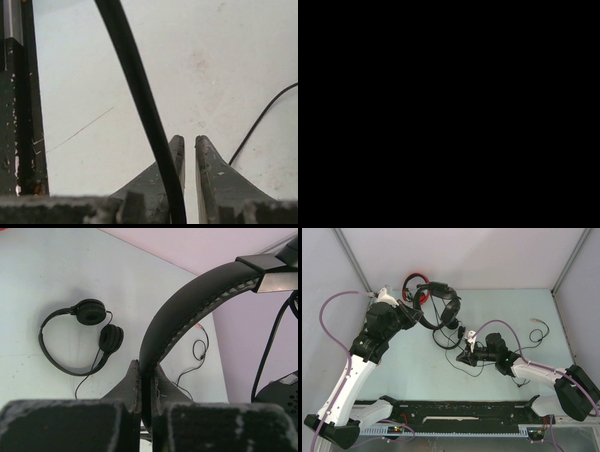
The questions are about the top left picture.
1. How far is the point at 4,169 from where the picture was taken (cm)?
About 32.8 centimeters
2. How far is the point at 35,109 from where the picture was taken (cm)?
About 35.1 centimeters
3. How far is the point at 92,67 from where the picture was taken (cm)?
About 34.5 centimeters
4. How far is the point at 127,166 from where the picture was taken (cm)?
About 29.6 centimeters
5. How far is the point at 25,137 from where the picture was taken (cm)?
About 34.2 centimeters
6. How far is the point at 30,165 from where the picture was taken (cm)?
About 33.2 centimeters
